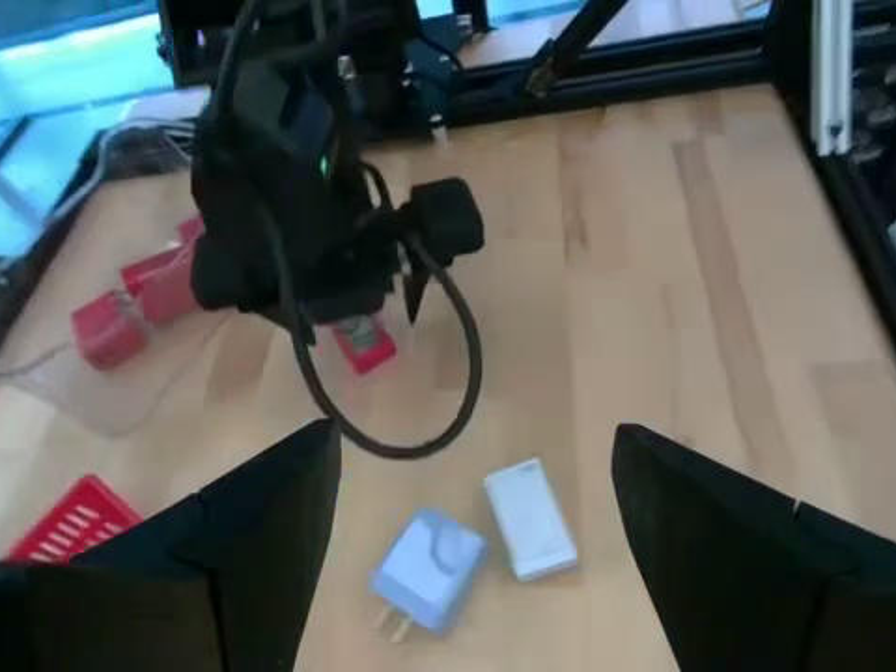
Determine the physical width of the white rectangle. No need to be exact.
37 mm
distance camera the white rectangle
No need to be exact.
342 mm
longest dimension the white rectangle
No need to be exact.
65 mm
